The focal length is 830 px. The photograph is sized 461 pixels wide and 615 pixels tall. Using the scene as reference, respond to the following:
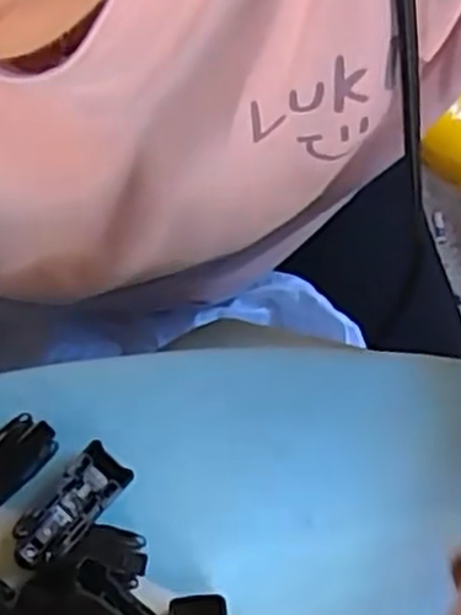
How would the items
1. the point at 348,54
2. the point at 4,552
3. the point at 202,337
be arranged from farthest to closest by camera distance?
the point at 202,337 > the point at 4,552 > the point at 348,54

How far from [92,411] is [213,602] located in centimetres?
8.2

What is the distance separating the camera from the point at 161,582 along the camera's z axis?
0.311 metres

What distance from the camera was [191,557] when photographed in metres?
0.315

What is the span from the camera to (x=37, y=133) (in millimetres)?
284

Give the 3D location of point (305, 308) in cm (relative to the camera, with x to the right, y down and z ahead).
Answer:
(5.0, 0.0, 56.2)

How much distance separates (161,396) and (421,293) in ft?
1.171

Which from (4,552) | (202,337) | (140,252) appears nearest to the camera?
(4,552)

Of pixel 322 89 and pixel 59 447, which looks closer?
pixel 322 89

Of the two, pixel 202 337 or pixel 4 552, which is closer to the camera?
pixel 4 552

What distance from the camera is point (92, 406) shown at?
0.321 meters

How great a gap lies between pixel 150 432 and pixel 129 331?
0.824 ft

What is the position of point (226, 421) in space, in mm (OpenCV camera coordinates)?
(-2, 44, 327)

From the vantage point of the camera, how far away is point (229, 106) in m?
0.261

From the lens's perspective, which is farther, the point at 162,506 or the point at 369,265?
the point at 369,265

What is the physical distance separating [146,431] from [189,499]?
0.100 ft

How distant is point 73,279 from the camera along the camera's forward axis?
14.53 inches

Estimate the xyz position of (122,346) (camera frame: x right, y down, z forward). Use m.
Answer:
(-0.075, 0.027, 0.574)

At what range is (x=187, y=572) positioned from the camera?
314mm

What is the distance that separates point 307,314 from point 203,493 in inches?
10.26

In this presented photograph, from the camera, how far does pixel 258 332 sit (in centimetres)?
40.0

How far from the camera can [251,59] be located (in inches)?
9.68

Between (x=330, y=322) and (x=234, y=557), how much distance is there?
26.3 centimetres
